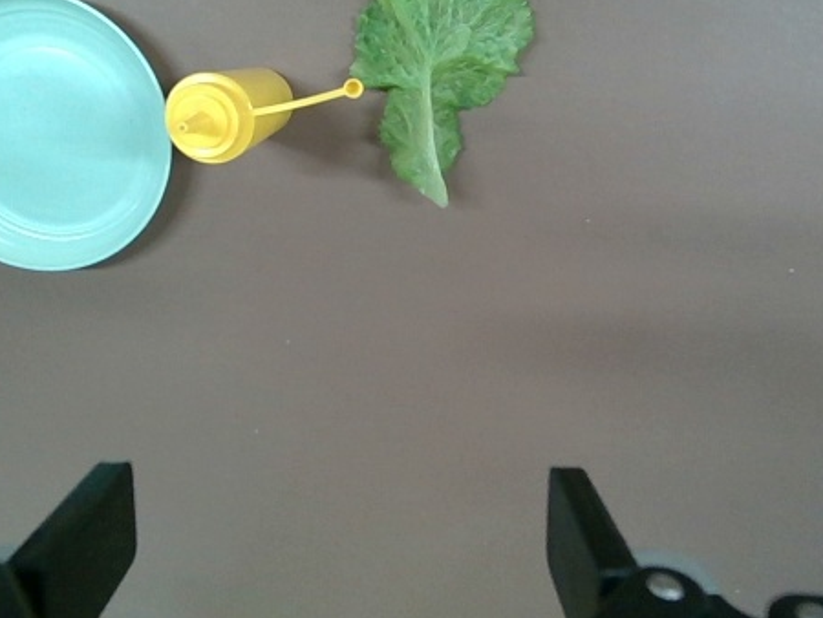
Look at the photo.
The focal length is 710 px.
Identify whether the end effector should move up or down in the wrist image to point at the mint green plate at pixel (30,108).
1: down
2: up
2
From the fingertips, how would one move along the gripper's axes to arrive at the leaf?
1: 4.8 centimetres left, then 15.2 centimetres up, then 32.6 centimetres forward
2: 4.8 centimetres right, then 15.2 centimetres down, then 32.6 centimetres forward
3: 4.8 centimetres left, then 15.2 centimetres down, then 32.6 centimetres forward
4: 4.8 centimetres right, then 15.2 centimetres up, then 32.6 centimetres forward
4
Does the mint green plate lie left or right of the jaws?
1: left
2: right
1
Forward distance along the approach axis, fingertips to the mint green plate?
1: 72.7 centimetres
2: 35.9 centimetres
2
